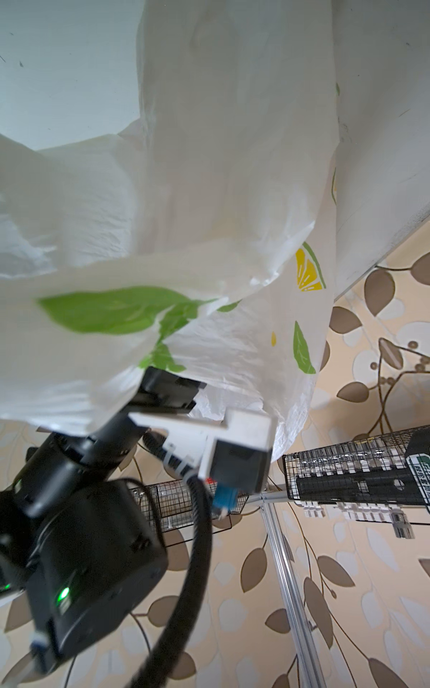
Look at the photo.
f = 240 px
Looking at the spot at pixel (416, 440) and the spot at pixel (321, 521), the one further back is the spot at pixel (321, 521).
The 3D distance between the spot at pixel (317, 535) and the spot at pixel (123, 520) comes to 0.74 m.
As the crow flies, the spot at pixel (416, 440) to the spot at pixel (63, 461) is 0.41 m.
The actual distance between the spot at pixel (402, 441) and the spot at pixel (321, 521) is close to 0.45 m.
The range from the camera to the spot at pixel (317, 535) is 0.66 m.
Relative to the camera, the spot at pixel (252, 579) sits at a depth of 0.73 m.
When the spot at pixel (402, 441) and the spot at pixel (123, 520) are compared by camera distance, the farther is the spot at pixel (402, 441).
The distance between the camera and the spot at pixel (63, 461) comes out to 0.16 m.
